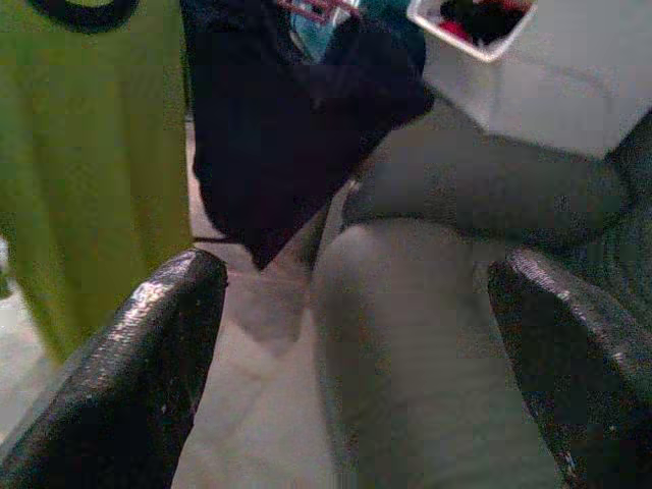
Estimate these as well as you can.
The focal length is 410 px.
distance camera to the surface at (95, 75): 17.8 in
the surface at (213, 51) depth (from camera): 18.6 in
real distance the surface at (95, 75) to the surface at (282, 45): 8.2 in
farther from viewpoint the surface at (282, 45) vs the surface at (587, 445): the surface at (282, 45)
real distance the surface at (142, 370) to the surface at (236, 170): 19.9 in
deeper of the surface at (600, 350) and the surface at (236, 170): the surface at (236, 170)
